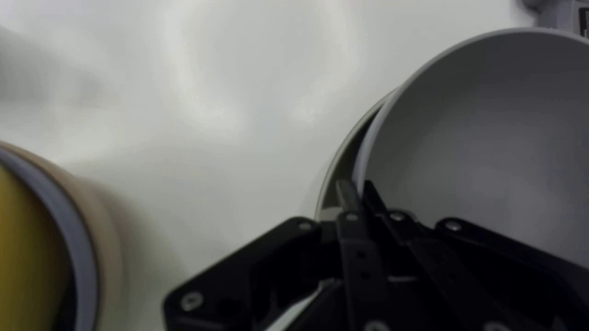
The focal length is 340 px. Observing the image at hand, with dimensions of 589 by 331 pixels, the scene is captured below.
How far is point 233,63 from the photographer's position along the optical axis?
238 millimetres

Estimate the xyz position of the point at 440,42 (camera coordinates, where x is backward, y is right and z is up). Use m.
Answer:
(-0.247, 0.105, 0.090)

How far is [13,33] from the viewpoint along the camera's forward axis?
0.756 feet

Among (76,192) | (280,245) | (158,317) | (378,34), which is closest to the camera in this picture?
(158,317)

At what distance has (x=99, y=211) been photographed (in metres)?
0.180

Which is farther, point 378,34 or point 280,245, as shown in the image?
point 378,34

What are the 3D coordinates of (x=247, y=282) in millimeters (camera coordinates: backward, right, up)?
(-92, -13, -32)

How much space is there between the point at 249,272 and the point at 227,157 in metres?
0.145

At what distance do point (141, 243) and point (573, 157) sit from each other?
0.931 ft

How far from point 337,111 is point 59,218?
173 millimetres

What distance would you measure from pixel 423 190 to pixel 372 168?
4.6 centimetres

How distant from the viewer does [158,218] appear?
227mm

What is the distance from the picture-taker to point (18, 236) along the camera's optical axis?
124 mm

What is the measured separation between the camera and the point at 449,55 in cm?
17.2

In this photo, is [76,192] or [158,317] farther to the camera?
[76,192]

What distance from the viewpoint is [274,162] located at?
9.21 inches

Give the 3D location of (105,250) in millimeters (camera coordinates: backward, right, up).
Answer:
(-164, -93, -41)

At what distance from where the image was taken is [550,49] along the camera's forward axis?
17.7cm

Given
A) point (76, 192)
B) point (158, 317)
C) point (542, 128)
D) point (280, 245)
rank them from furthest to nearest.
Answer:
point (542, 128)
point (76, 192)
point (280, 245)
point (158, 317)

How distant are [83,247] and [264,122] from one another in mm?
132

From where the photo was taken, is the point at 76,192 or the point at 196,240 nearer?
the point at 76,192

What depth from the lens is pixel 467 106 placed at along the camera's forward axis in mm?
210

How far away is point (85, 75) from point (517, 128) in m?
0.288
